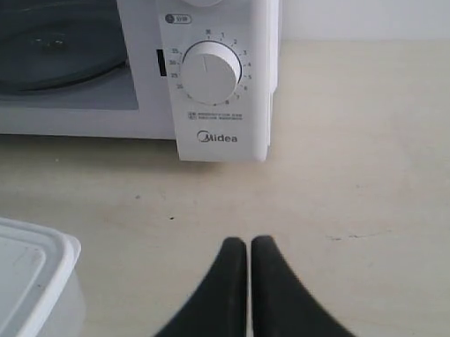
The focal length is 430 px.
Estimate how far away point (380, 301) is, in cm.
29.2
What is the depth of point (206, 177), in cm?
40.1
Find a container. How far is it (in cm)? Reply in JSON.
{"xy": [13, 296], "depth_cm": 23.7}
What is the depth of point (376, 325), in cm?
27.8
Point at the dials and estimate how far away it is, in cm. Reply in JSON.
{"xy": [209, 73], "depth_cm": 31.8}
